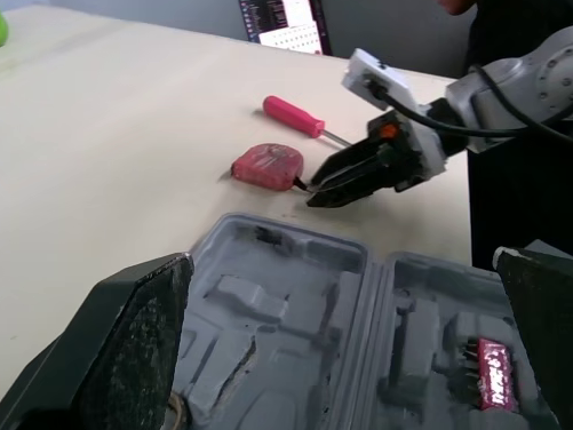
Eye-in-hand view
What is the distance between the spot at x=566, y=311 and the spot at x=259, y=263, measured point to point, in mm?
250mm
Give the depth of the spot at x=259, y=263 relative to the camera. Report lengths in mm.
315mm
Between the spot at x=422, y=125 and the spot at x=566, y=311, what's closest to the camera?
the spot at x=566, y=311
how far away is the spot at x=404, y=373 from the spot at x=414, y=206
Report lengths in mm.
182mm
how far the spot at x=257, y=125 from the spot at x=422, y=125
Report lengths in mm.
232mm
Which is nearer to the camera, would you say: the spot at x=404, y=373 or the spot at x=133, y=341?
the spot at x=133, y=341
depth of the spot at x=414, y=206
Report lengths in mm.
392mm
I'd like the distance from the camera to the spot at x=257, y=125. Report lengths in mm.
511mm
